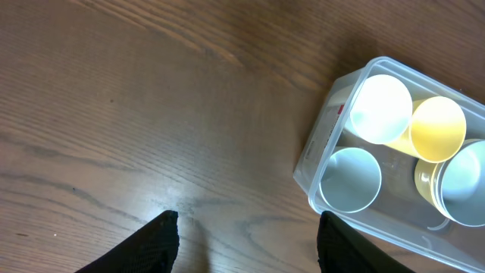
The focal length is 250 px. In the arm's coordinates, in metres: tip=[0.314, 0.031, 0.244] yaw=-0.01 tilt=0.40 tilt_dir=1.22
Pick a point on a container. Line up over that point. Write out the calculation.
Container: pixel (399, 219)
Where the gripper would land: (218, 145)
Error right in the picture ≈ 0.292 m
Error up in the picture ≈ -0.123 m
Picture right, in the arm's axes = (cos(yaw), sin(yaw)) = (cos(-0.01), sin(-0.01)) = (1.000, -0.010)
Picture up, in the arm's axes = (-sin(yaw), cos(yaw)) = (0.010, 1.000)
Move = error right × picture right + error up × picture up = 0.292 × (1.000, -0.010) + (-0.123) × (0.010, 1.000) = (0.291, -0.126) m
Target = tip + move = (0.314, 0.031) + (0.291, -0.126) = (0.605, -0.095) m
Distance to move = √(0.291² + (-0.126)²) = 0.317 m
Lined up already (within 0.02 m)? 0.317 ≥ 0.02, so no
